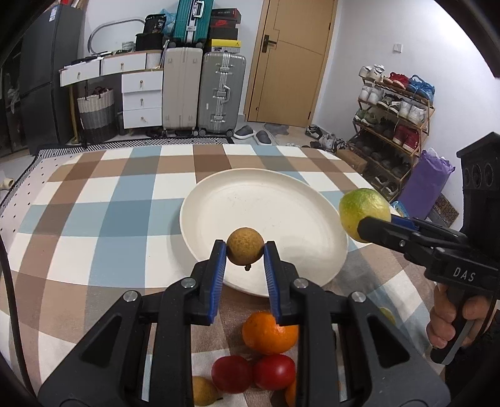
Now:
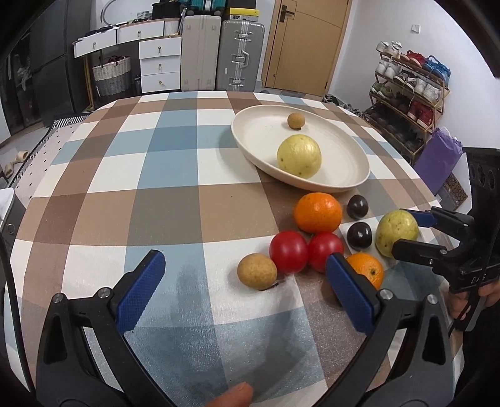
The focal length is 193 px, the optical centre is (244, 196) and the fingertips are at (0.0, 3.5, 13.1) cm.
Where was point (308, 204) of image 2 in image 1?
[255, 329]
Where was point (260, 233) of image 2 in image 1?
[205, 348]
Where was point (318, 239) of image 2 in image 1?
[265, 362]
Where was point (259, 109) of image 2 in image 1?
[219, 177]
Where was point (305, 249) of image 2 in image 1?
[249, 373]
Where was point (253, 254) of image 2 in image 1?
[193, 377]
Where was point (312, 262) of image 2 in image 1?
[258, 384]
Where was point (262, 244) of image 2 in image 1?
[204, 365]
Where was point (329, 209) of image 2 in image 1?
[278, 335]
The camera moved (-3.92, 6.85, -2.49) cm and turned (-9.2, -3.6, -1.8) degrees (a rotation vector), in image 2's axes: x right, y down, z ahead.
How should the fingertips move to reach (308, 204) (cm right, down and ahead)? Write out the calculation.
Match in image 1: (255, 329)
Lens distortion: too large to triangulate
Estimated depth ≈ 14.6 cm
Right of the camera ≈ 5.0 cm
Down from the camera ≈ 0.6 cm
From the fingertips = (right, down, depth) − fingertips = (5.0, 0.6, 14.6) − (0.0, 3.5, 13.1) = (5.0, -2.9, 1.5) cm
If I closed now, would that point be between the fingertips? no
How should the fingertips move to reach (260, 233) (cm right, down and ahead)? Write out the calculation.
Match in image 1: (205, 348)
Lens distortion: too large to triangulate
Estimated depth ≈ 16.2 cm
Right of the camera = (x − centre x) × depth / focal length = (260 − 244) × 16.2 / 193 = 1.3 cm
Down from the camera = (y − centre y) × depth / focal length = (233 − 196) × 16.2 / 193 = 3.1 cm
From the fingertips = (right, down, depth) − fingertips = (1.3, 3.1, 16.2) − (0.0, 3.5, 13.1) = (1.3, -0.4, 3.1) cm
If I closed now, would that point be between the fingertips? no
